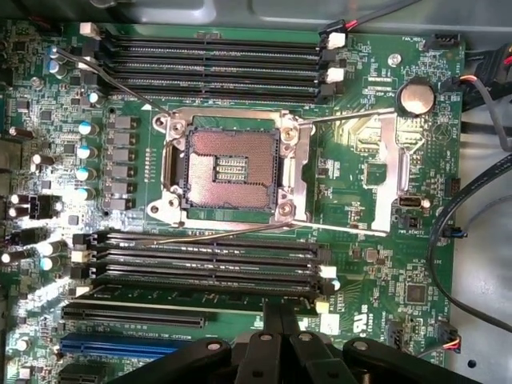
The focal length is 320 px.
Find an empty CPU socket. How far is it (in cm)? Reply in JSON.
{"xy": [228, 167], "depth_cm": 20.0}
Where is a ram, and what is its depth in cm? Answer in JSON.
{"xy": [183, 298], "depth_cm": 18.4}
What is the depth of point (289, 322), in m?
0.122
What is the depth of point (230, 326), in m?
0.201
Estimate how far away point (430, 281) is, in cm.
19.8
